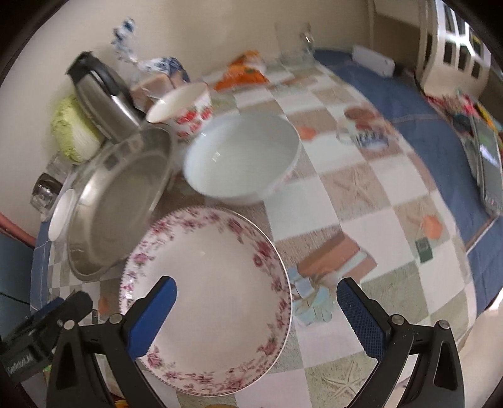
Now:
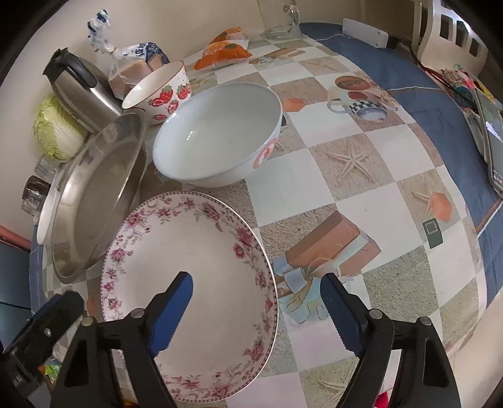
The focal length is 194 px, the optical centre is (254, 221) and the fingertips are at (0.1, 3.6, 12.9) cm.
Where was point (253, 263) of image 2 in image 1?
[270, 271]
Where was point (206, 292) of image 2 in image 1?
[224, 295]
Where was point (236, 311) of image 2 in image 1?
[252, 312]
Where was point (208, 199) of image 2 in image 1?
[233, 215]
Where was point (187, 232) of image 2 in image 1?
[210, 242]
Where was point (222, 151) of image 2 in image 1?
[245, 174]
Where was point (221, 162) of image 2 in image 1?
[245, 184]
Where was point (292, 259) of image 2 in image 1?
[302, 270]
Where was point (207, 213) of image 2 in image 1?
[231, 227]
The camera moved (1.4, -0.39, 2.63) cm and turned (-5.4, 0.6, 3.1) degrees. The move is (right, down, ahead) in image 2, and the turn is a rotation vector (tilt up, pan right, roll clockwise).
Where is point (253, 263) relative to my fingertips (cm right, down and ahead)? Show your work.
Match in image 1: (270, 271)
Lens distortion: small
Without the rotation = (270, 271) rotated by (5.4, -0.6, -3.1) degrees = (270, 251)
Disparity in x = 270 - 253 = 17 px
Pixels from centre = 270 - 254 = 16 px
Depth = (focal length × move right - pixels from centre × move ahead) / disparity = (194 × 1.4 - 16 × 2.63) / 17 = (271.6 - 42.08) / 17 = 229.52 / 17 = 13.5 cm
Right of the camera = (x - centre x) × depth / focal length = (253 - 254) × 13.5 / 194 = -0.1 cm
Down from the camera = (y - centre y) × depth / focal length = (263 - 221) × 13.5 / 194 = 2.9 cm
From the fingertips = (right, down, depth) - fingertips = (-0.1, 2.9, 13.5) - (0.1, 3.6, 12.9) = (-0.2, -0.7, 0.6) cm
Would the fingertips close on that exact spot? maybe
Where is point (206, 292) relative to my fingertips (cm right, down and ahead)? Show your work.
Match in image 1: (224, 295)
Lens distortion: too large to triangulate
Estimated depth ≈ 14.7 cm
Right of the camera ≈ -4.0 cm
Down from the camera ≈ 5.9 cm
From the fingertips = (right, down, depth) - fingertips = (-4.0, 5.9, 14.7) - (0.1, 3.6, 12.9) = (-4.1, 2.3, 1.8) cm
Would the fingertips close on that exact spot? no
